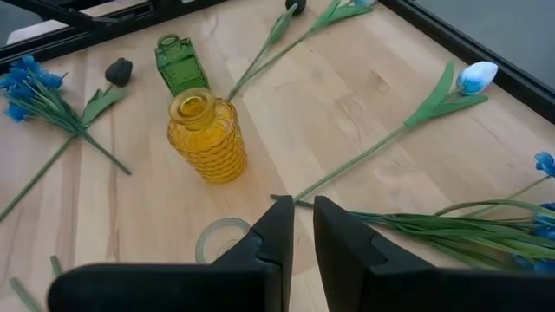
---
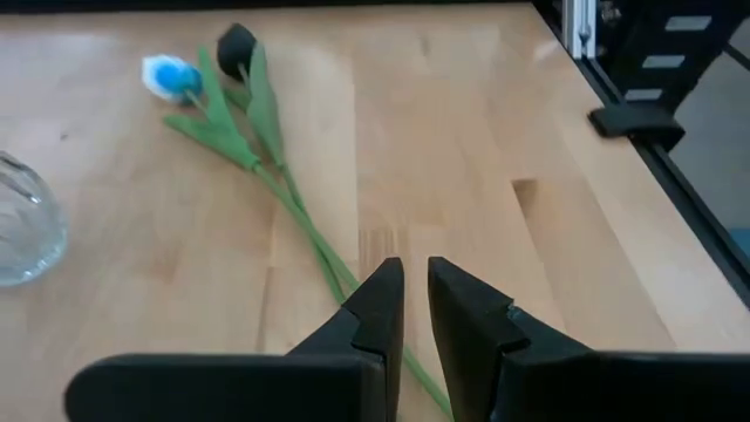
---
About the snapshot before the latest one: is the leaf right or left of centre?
right
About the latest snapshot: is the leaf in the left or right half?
left
